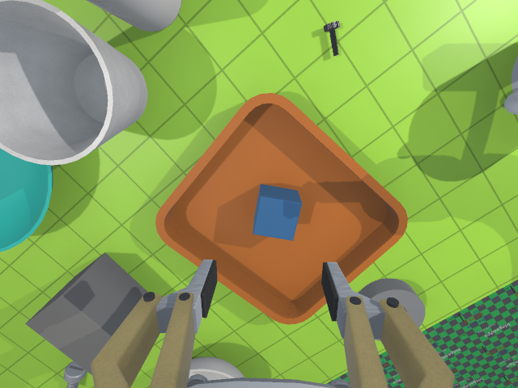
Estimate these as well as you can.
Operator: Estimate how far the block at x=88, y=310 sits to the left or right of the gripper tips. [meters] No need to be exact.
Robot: left: 0.15
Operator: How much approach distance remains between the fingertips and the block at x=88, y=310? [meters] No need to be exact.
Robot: 0.06
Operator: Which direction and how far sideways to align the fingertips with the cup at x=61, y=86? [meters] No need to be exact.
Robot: left: 0.17
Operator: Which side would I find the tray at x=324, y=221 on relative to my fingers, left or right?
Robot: right
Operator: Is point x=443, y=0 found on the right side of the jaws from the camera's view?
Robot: Yep
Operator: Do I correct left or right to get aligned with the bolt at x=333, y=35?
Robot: right
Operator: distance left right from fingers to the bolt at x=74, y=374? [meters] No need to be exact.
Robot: left: 0.23
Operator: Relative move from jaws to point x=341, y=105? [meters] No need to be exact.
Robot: right: 0.06, up: 0.08, forward: 0.13
